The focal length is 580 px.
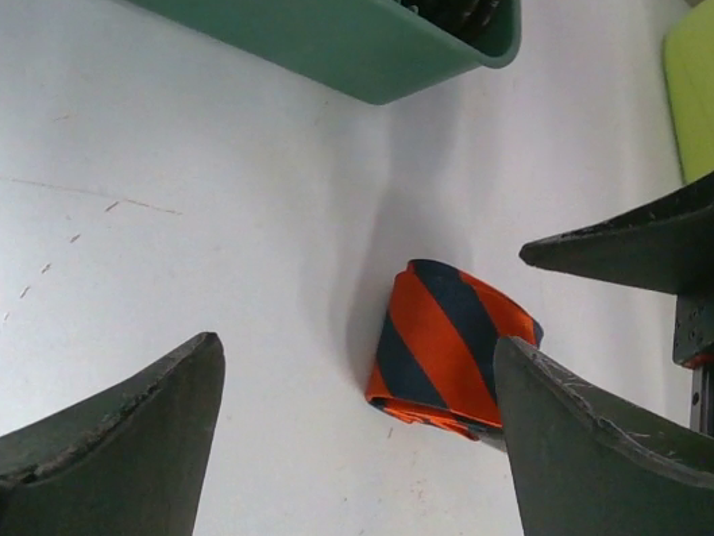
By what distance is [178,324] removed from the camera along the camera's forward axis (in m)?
0.243

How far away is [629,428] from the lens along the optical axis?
0.086m

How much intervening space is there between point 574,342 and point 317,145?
0.252m

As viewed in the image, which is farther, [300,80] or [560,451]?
[300,80]

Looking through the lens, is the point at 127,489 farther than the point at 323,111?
No

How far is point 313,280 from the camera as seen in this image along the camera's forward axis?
0.289m

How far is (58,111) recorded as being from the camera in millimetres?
225

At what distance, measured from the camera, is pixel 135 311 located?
0.233 m

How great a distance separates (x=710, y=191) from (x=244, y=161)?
19.8cm

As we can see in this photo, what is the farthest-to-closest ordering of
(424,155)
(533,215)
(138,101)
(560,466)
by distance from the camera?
(533,215) → (424,155) → (138,101) → (560,466)

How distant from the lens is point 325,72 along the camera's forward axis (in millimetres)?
289

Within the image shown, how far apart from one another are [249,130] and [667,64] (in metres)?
0.506

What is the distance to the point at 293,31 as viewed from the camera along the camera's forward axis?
25.3cm

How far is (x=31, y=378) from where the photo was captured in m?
0.206

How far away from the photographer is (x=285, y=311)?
27.6cm

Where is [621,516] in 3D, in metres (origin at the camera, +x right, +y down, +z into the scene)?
(0.036, 0.034, 0.077)

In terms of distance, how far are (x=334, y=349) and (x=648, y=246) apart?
6.03 inches

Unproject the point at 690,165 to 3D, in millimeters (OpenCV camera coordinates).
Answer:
(334, -103, 576)

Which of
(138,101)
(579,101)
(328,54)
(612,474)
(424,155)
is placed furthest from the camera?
(579,101)

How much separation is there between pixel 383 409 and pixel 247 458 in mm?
77

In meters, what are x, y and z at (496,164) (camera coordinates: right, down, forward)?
(0.095, -0.071, 0.396)

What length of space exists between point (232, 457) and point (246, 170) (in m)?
0.129

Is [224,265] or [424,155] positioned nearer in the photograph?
[224,265]
